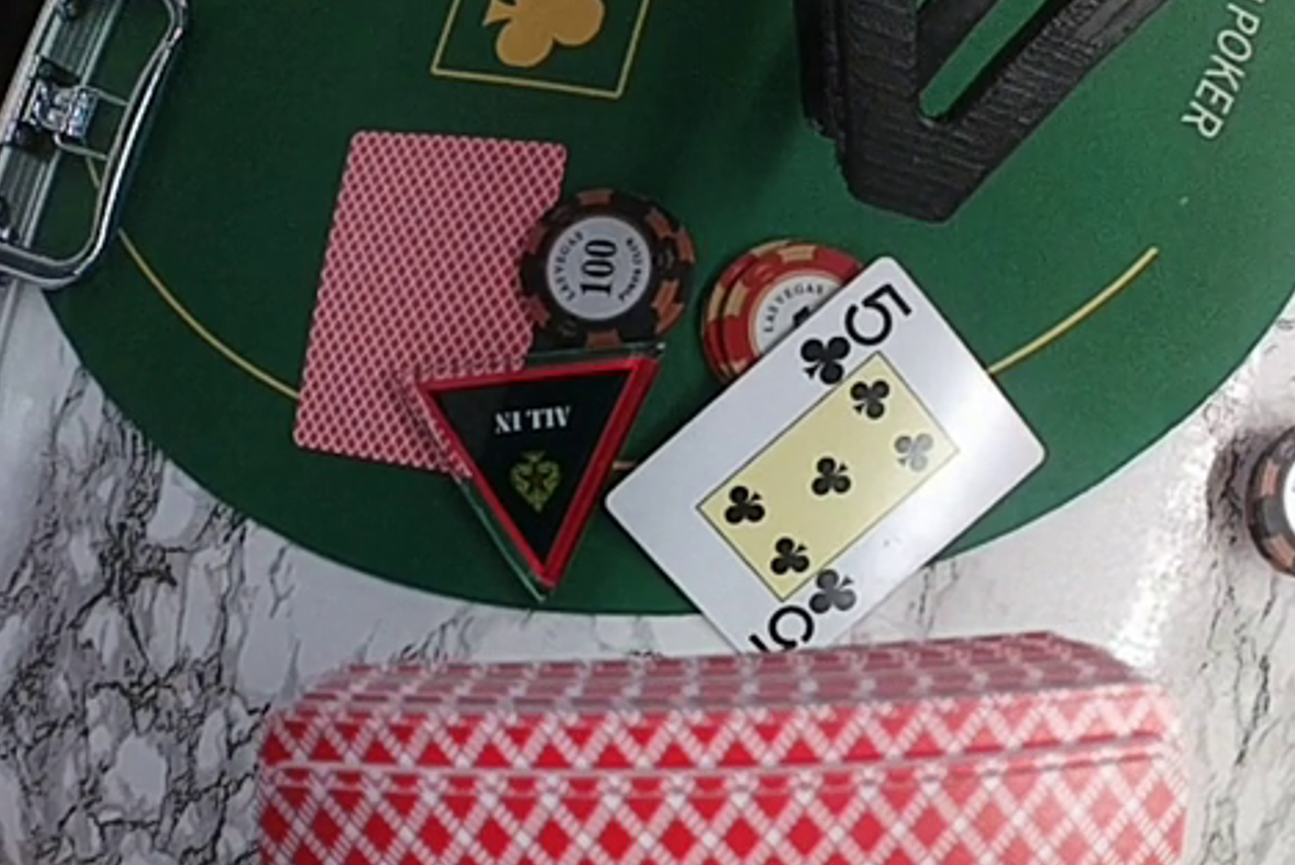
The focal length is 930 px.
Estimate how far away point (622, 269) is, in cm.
22.2
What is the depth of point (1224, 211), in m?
0.218
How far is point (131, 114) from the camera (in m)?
0.230
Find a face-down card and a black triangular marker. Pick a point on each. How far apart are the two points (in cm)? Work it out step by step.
Face-down card: at (426, 291), depth ≈ 23.1 cm
Black triangular marker: at (531, 438), depth ≈ 22.4 cm
Offset in the image plane ≈ 4.9 cm
Depth offset = 23.1 - 22.4 = 0.7 cm
Total distance = sqrt(offset in the image plane^2 + depth offset^2) = sqrt(4.9^2 + 0.7^2) = 4.9 cm
